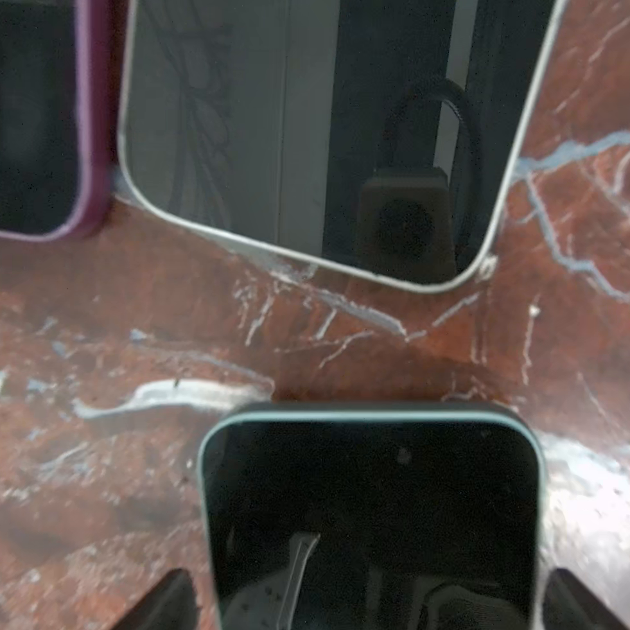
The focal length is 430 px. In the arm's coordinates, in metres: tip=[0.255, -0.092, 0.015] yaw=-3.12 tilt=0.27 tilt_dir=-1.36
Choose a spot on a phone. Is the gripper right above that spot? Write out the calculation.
Phone: at (369, 512)
Where the gripper would land: (367, 589)
Offset right in the image ~ 0.000 m
Offset up in the image ~ 0.018 m
Image right, in the arm's axes = (cos(yaw), sin(yaw)) = (cos(-3.12), sin(-3.12)) = (-1.000, -0.022)
Image up, in the arm's axes = (-sin(yaw), cos(yaw)) = (0.022, -1.000)
Move = offset right * image right + offset up * image up = 0.000 * (-1.000, -0.022) + 0.018 * (0.022, -1.000) = (0.000, -0.018) m
Target = tip + move = (0.255, -0.092) + (0.000, -0.018) = (0.255, -0.110) m
Length of the move = sqrt(0.000**2 + (-0.018)**2) = 0.018 m
Lined up (within 0.02 m)? 0.018 < 0.02, so yes
